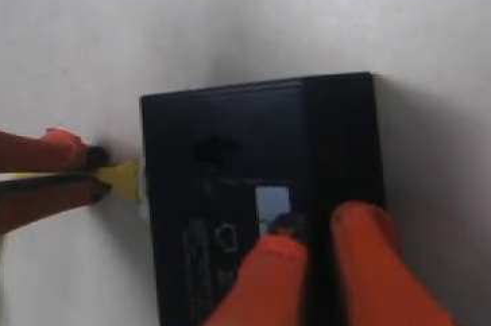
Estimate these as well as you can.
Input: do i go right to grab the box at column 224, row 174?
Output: no
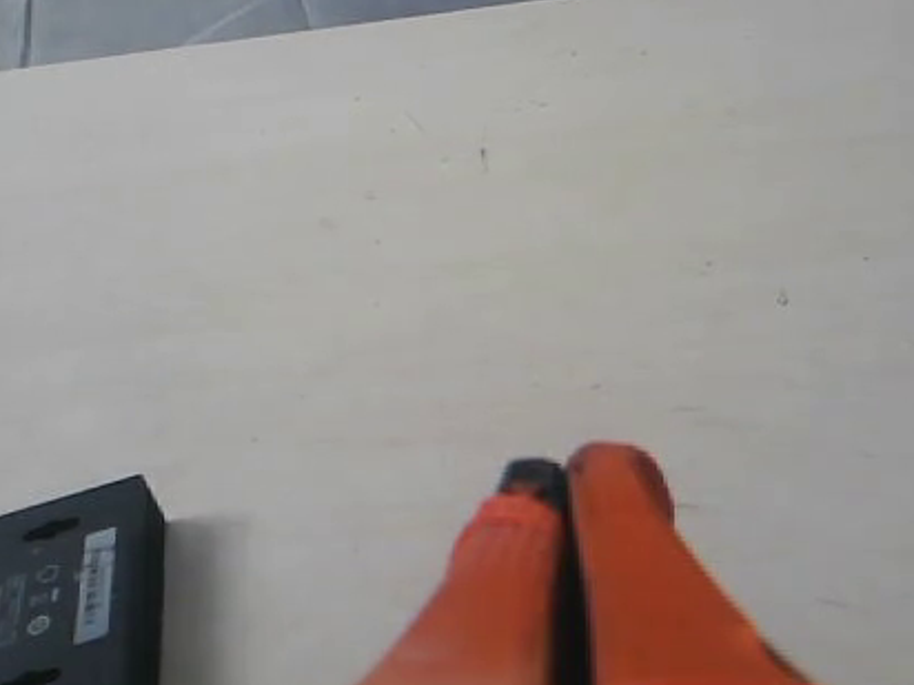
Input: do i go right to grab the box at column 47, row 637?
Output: no
